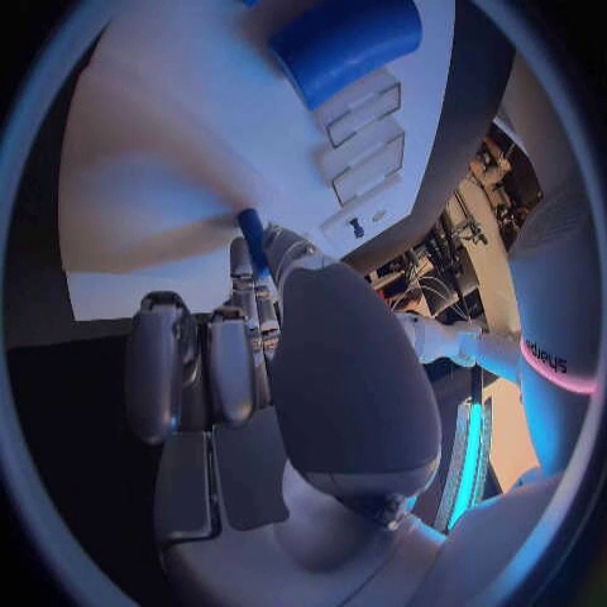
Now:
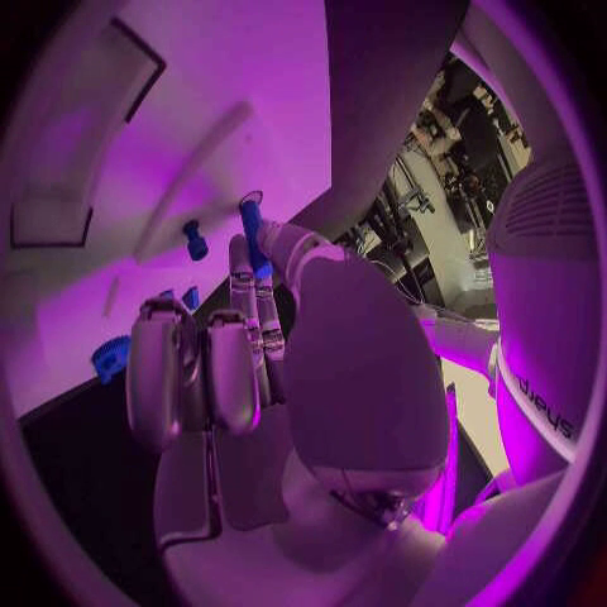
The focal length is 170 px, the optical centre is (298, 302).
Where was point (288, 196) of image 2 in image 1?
[389, 217]
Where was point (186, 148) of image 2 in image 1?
[373, 185]
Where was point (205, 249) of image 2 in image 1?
[362, 233]
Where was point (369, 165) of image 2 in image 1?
[434, 201]
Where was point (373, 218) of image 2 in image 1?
[430, 242]
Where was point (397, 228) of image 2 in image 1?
[451, 253]
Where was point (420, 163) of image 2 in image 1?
[474, 192]
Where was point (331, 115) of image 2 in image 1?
[421, 178]
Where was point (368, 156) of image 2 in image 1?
[434, 196]
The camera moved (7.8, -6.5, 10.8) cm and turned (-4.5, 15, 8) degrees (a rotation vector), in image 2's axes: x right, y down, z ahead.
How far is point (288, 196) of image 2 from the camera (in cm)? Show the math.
Match in image 1: (389, 217)
Lens distortion: too large to triangulate
Depth by eye ≈ 16.4 cm
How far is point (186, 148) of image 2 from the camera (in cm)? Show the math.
Match in image 1: (373, 185)
Lens distortion: too large to triangulate
Depth by eye ≈ 5.9 cm
